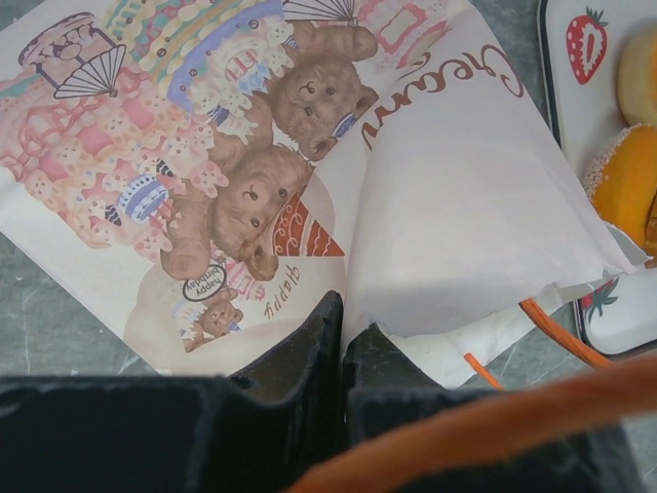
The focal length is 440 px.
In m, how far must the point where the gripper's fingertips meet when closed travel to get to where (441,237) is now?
0.040

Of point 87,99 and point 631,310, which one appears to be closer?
point 87,99

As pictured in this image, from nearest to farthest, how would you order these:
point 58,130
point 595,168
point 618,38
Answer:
1. point 58,130
2. point 595,168
3. point 618,38

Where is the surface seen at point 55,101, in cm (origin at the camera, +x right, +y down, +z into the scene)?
(-17.5, -9.4, 29.9)

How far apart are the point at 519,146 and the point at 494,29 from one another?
25.4cm

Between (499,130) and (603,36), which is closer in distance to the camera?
(499,130)

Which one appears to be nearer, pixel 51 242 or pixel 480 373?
pixel 51 242

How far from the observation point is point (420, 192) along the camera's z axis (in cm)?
15.8

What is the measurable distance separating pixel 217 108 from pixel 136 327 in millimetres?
163

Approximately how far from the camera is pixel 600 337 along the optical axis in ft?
1.317

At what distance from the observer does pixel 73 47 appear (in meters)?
0.299

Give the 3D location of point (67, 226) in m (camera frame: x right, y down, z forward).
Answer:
(-0.171, -0.013, 0.304)

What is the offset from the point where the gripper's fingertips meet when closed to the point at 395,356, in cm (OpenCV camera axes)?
(0.8, 0.5, -5.8)

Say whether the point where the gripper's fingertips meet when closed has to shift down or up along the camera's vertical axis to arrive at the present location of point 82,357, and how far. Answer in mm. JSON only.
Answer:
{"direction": "down", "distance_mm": 57}

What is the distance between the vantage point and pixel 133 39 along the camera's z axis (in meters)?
0.305

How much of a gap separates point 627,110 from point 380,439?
0.451 m

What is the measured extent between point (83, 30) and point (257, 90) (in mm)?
114

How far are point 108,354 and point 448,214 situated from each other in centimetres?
26.5

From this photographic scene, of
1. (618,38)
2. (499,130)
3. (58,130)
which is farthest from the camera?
(618,38)

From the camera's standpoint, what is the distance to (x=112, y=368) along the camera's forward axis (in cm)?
31.6

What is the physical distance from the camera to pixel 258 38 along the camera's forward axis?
0.323 meters

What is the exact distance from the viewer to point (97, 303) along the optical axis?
0.312m

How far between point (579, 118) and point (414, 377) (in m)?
0.395

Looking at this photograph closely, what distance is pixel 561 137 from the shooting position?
0.378 metres

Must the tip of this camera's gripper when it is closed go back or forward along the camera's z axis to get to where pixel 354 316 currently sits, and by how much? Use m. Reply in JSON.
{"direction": "back", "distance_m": 0.027}

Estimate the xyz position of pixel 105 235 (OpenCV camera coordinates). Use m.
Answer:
(-0.150, -0.007, 0.311)

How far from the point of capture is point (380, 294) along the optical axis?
0.144 m
